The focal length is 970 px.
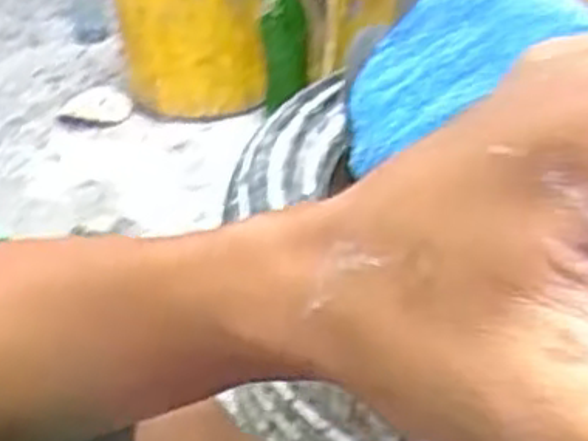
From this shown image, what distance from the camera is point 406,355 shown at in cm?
18.9

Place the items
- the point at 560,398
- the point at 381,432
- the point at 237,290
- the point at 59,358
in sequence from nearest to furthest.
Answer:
the point at 560,398 → the point at 237,290 → the point at 59,358 → the point at 381,432

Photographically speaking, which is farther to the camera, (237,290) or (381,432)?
(381,432)

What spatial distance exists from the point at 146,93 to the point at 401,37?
110.1 centimetres

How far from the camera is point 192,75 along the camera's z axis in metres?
1.431

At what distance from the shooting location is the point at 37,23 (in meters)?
1.843

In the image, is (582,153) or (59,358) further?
(59,358)

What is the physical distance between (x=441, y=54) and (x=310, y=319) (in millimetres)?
189

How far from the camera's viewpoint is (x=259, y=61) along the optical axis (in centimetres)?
140.1

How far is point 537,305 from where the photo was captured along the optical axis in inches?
6.99

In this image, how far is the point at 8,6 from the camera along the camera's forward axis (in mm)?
1922

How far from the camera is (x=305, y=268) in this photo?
216 mm

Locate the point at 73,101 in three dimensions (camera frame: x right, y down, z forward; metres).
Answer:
(-0.357, -0.192, 1.544)

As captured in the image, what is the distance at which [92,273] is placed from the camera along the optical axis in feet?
0.872

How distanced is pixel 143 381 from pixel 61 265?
0.042 meters

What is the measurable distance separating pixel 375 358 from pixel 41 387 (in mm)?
120

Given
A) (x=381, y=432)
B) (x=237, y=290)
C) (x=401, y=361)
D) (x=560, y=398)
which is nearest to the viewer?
(x=560, y=398)

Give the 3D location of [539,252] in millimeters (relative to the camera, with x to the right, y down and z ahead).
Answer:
(42, 5, 179)

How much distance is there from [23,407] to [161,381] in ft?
0.167

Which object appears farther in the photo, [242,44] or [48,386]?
[242,44]

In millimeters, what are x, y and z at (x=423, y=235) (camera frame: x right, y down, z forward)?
(25, 3, 194)

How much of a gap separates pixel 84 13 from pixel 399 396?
1.697 metres

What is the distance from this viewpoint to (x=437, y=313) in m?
0.184
